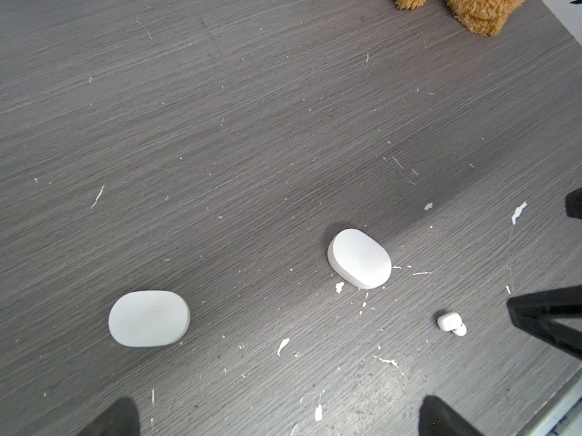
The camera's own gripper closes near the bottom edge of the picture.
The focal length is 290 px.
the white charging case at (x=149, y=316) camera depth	23.0 cm
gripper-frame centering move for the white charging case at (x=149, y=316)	Left 9.7 cm / down 6.0 cm
